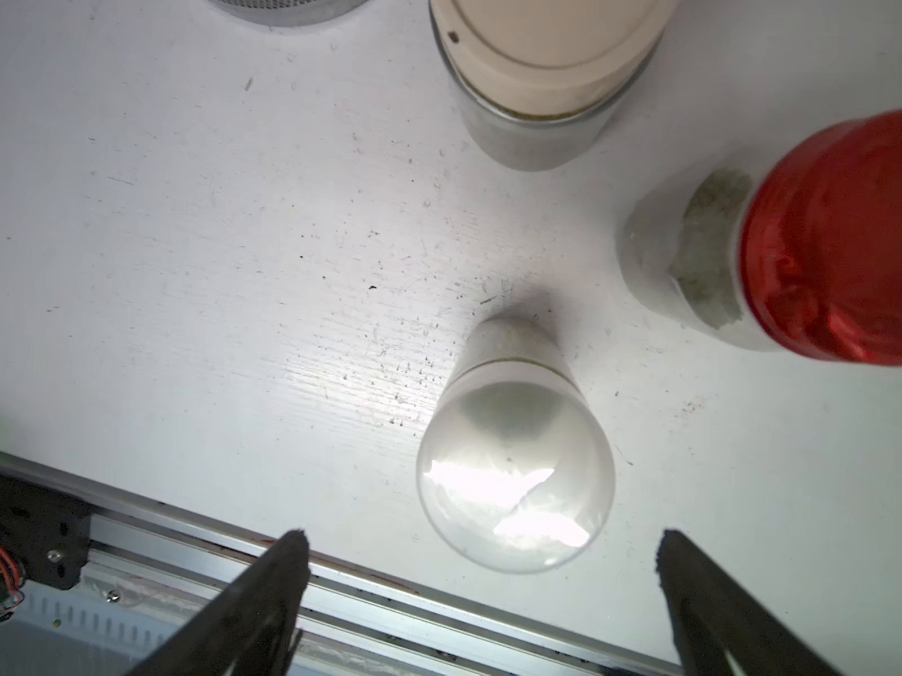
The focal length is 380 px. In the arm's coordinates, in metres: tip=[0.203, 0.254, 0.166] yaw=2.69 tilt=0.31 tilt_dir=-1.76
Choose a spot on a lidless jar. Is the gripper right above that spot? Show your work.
Lidless jar: at (513, 468)
Going straight down, the gripper lands at: (488, 496)
Error right in the picture ~ 0.007 m
Error up in the picture ~ 0.008 m
Picture right, in the arm's axes = (cos(yaw), sin(yaw)) = (cos(2.69), sin(2.69)) = (-0.900, 0.436)
Picture up, in the arm's axes = (-sin(yaw), cos(yaw)) = (-0.436, -0.900)
Move = error right * picture right + error up * picture up = 0.007 * (-0.900, 0.436) + 0.008 * (-0.436, -0.900) = (-0.010, -0.004) m
Target = tip + move = (0.203, 0.254) + (-0.010, -0.004) = (0.193, 0.250) m
Distance to move = sqrt((-0.010)**2 + (-0.004)**2) = 0.011 m
Lined up (within 0.02 m)? 0.011 < 0.02, so yes
